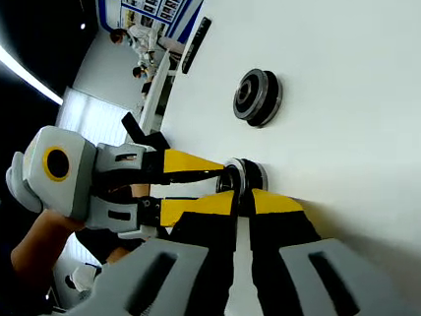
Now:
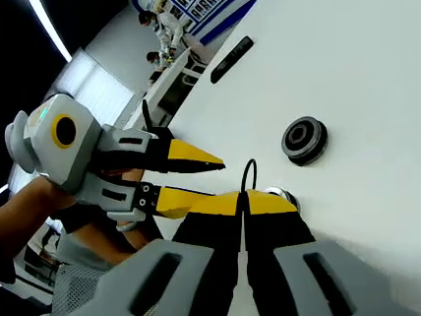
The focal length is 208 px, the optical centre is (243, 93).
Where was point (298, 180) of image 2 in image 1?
[259, 145]
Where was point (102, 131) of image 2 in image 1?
moved
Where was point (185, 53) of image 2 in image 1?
[166, 56]
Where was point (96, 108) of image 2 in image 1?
[102, 139]
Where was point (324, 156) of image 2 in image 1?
[280, 110]
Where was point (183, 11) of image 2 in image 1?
[153, 17]
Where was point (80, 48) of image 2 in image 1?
[67, 88]
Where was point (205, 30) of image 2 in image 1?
[179, 28]
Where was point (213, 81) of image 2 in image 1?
[185, 71]
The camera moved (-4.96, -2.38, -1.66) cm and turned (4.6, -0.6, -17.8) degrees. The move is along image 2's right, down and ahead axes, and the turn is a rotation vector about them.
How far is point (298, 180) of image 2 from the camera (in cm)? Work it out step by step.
Match in image 1: (259, 145)
Lens distortion: too large to triangulate
Depth by eye ~ 17.3 cm
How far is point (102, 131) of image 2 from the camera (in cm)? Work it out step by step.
Match in image 1: it moved, so can't triangulate
Depth by eye ~ 17.6 cm
